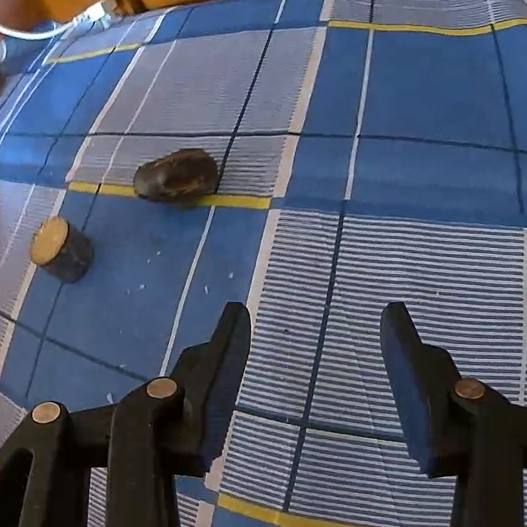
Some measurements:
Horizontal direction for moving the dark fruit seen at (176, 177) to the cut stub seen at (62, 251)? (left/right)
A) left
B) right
A)
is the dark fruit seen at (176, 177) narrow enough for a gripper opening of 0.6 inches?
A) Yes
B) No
B)
